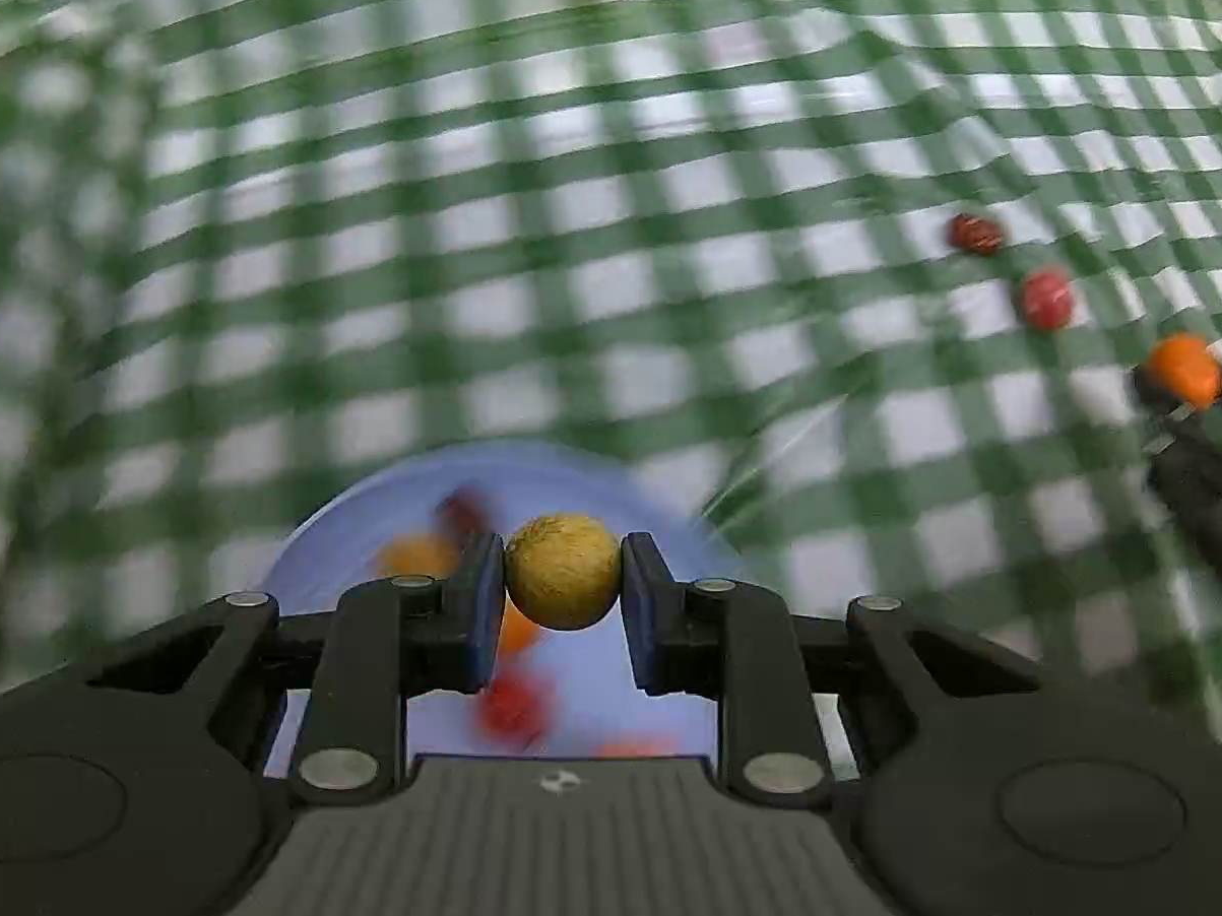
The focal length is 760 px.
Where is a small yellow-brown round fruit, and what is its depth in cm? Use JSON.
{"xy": [564, 570], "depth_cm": 12.5}
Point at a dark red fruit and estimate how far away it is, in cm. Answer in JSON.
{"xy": [975, 235], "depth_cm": 35.8}
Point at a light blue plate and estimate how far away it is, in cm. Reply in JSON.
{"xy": [345, 532], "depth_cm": 28.3}
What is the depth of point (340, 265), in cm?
38.1
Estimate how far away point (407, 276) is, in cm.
37.4
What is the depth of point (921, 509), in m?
0.292
